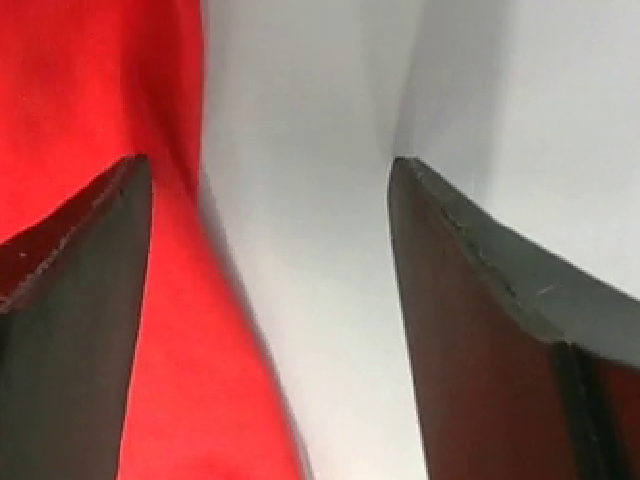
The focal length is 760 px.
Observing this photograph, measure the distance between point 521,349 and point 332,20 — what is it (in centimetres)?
9.0

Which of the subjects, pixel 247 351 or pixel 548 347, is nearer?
pixel 548 347

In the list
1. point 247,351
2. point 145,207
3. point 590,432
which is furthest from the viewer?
point 247,351

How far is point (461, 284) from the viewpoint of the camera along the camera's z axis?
10.6 cm

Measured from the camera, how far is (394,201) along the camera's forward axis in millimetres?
157

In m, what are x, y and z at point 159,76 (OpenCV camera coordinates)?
(-0.034, -0.035, 0.157)

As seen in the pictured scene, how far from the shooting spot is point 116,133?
6.38 inches

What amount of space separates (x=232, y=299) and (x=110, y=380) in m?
0.066

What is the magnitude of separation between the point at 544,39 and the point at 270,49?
0.055 meters

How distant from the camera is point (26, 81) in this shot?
6.24 inches

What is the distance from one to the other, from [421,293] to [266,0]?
2.60 inches

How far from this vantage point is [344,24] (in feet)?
0.491

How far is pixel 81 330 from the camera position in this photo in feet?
0.344

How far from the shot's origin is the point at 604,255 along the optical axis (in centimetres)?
17.0

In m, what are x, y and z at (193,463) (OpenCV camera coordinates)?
(-0.036, 0.063, 0.220)

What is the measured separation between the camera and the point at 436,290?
4.80 inches

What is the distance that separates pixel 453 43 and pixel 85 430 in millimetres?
99

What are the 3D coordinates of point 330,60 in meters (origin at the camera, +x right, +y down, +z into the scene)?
(0.002, -0.037, 0.154)

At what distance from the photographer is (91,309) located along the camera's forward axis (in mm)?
109

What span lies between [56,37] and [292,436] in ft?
0.404

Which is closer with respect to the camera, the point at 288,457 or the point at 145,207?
the point at 145,207

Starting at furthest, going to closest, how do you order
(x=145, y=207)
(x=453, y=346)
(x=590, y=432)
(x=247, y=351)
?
(x=247, y=351)
(x=145, y=207)
(x=453, y=346)
(x=590, y=432)

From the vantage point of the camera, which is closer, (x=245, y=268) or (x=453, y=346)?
(x=453, y=346)
